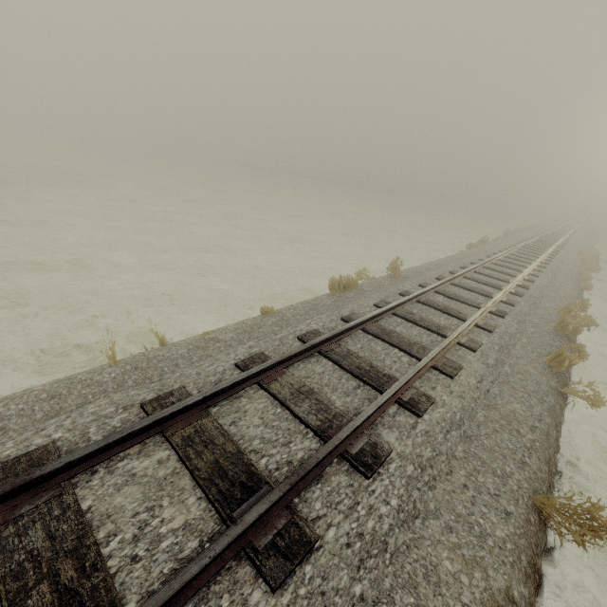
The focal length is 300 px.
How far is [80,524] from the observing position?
99.8 inches

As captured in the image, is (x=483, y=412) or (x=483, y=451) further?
(x=483, y=412)

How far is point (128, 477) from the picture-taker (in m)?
3.00

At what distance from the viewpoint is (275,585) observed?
237 cm

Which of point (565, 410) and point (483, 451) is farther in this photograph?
point (565, 410)

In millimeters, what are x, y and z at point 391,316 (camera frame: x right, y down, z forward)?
(2126, 310, 7355)

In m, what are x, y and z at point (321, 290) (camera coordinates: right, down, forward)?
(0.71, -0.49, 11.59)

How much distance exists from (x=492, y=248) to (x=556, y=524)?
761 inches

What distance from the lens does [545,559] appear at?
12.1 feet

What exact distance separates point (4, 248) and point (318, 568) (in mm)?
13365

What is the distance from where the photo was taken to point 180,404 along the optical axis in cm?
362

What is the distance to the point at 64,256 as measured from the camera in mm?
10508

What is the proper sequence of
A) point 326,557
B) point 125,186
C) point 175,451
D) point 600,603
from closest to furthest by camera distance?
point 326,557, point 175,451, point 600,603, point 125,186

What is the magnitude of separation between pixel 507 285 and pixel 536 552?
1019 cm

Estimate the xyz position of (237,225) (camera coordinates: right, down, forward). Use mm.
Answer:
(-4188, -4971, 19281)

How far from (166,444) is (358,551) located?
7.29 ft

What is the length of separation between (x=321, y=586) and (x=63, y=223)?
1661 centimetres

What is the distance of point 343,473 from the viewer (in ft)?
11.1

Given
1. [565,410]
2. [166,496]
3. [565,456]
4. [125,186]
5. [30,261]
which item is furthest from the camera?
[125,186]

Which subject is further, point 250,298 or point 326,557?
point 250,298

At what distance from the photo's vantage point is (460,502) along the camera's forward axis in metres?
3.45

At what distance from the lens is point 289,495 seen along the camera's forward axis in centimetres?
300

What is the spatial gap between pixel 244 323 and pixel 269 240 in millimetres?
11510
